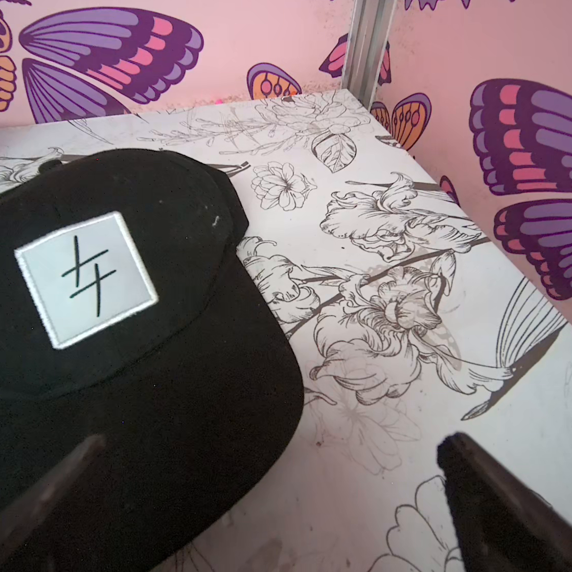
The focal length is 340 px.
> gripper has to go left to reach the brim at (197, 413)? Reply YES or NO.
YES
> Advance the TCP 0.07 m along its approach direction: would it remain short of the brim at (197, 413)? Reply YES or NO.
NO
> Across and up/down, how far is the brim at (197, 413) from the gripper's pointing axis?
left 0.036 m; down 0.039 m
